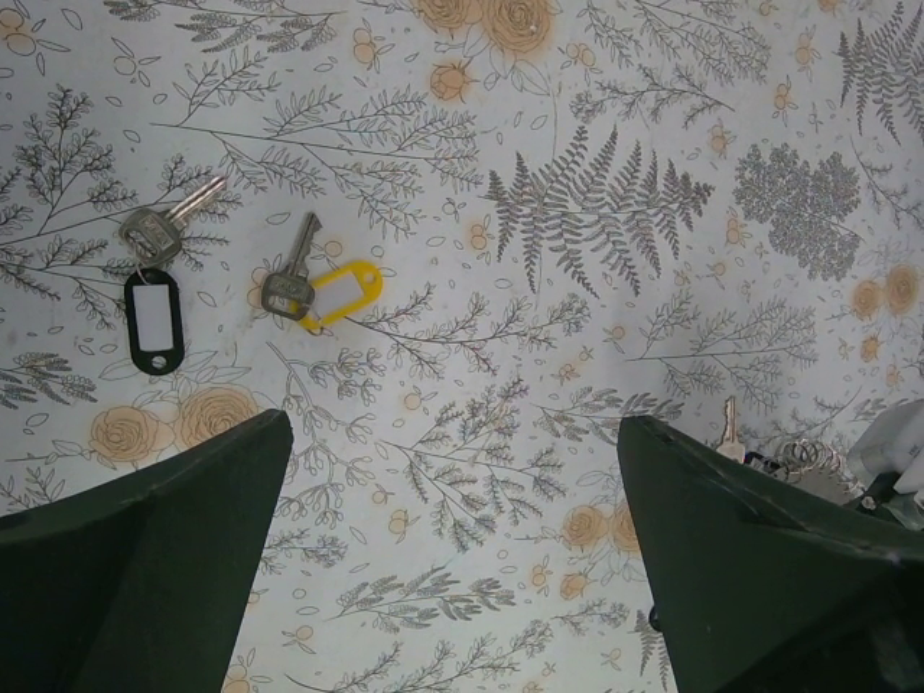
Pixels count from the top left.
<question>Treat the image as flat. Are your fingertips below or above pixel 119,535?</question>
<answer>above</answer>
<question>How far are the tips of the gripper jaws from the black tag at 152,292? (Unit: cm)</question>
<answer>17.6 cm</answer>
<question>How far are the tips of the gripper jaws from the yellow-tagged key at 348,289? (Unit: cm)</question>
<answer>15.3 cm</answer>
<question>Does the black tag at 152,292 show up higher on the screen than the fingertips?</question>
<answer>yes</answer>
